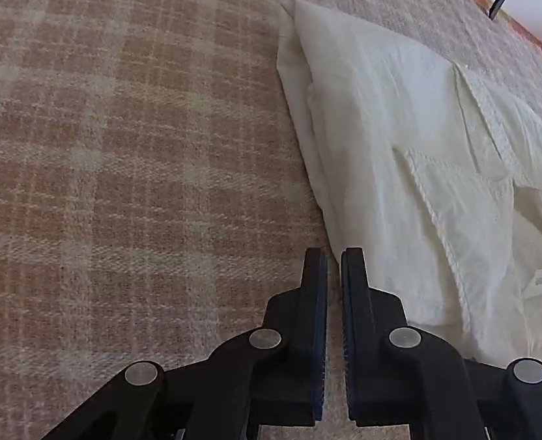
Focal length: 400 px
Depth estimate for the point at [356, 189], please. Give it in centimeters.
15.3 centimeters

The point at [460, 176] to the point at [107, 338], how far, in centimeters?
17.2 centimeters

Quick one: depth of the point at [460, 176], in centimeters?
18.1 centimeters

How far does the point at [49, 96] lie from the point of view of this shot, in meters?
0.146 meters

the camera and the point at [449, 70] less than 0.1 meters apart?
no

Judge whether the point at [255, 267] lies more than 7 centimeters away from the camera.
yes

